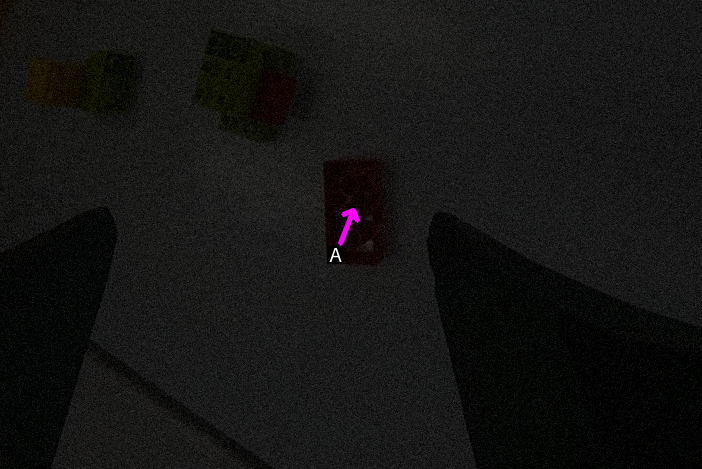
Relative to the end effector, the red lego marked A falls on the right.
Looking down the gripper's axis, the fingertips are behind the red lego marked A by 0.112 metres.
